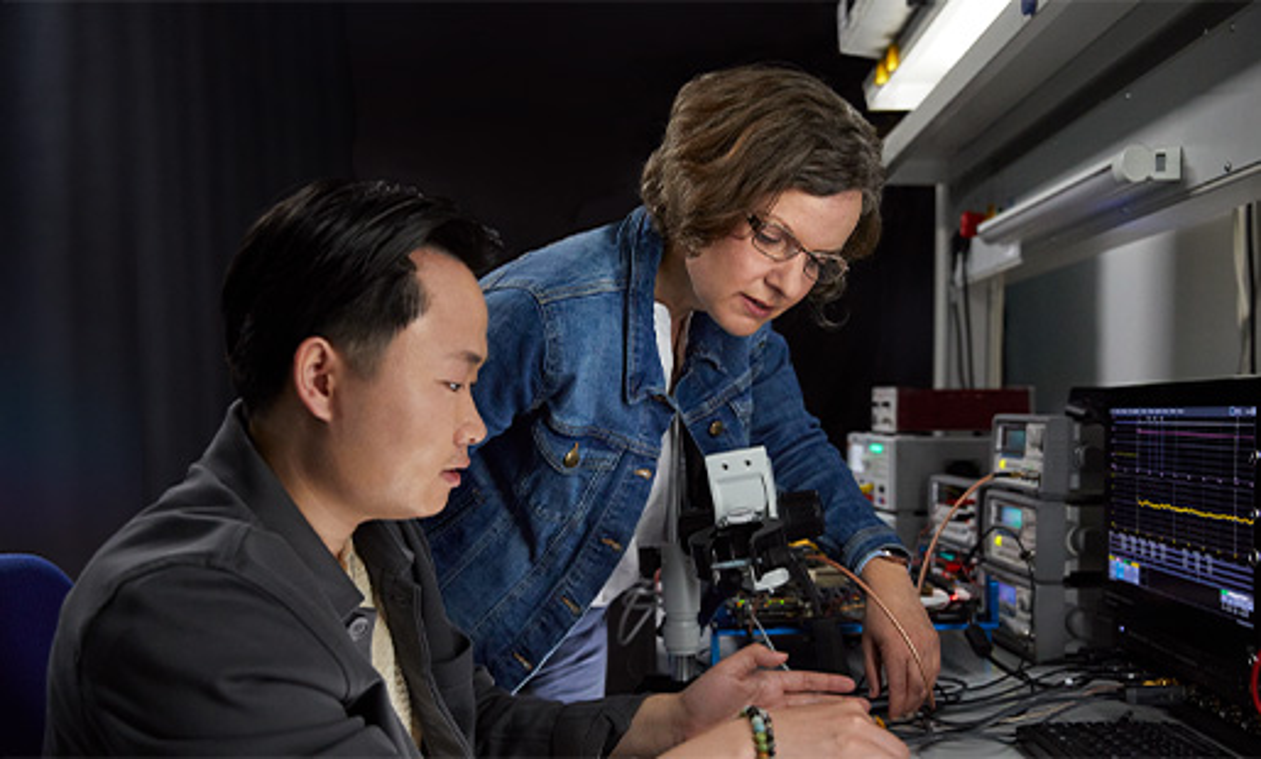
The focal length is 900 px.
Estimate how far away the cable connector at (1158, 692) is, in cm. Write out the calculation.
Edge pixels: (1124, 696), (1185, 690)
Physical size ≈ 9.3 cm
Apparent size = √((1185 − 1124)² + (696 − 690)²) = 61 px
Depth = focal length × physical size ÷ apparent size = 900 × 9.3 ÷ 61 = 137.2 cm
